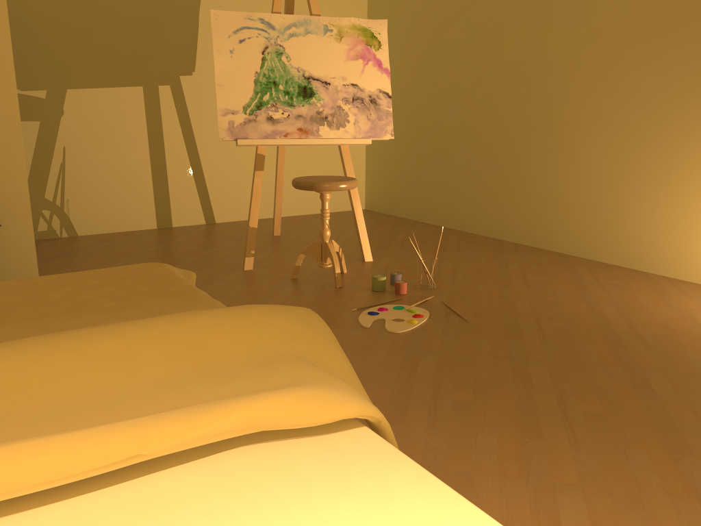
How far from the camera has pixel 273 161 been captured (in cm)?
523

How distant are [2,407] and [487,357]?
1.69 m

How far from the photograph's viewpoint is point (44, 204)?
431 cm

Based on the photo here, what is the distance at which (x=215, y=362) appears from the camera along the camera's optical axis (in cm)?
112

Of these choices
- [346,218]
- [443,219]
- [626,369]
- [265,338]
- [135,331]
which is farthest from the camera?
[346,218]

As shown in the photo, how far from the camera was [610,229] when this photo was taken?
12.1 feet

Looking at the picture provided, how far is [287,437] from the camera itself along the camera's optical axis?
0.94 metres

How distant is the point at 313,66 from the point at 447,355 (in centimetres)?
204

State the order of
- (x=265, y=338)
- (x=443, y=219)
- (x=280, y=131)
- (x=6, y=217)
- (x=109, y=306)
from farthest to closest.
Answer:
(x=443, y=219) > (x=280, y=131) > (x=6, y=217) > (x=109, y=306) > (x=265, y=338)

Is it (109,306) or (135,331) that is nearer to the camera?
(135,331)

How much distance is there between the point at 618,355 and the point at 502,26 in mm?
2748

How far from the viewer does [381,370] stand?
2.14 metres

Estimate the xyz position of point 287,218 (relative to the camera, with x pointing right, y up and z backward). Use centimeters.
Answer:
(-54, 38, -528)

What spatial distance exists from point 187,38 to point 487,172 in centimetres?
248

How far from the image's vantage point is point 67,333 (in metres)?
1.08

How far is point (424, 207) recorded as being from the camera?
5116 millimetres

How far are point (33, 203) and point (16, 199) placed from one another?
1.43 m

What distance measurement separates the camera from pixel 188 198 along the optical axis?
4.88 m

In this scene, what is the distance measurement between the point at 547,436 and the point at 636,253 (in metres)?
2.25

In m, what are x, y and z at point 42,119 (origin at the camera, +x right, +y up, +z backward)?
(-2.13, 0.99, -4.20)

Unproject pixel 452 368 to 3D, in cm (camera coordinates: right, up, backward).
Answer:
(36, -37, -216)

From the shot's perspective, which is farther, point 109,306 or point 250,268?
point 250,268

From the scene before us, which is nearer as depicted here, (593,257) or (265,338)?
(265,338)
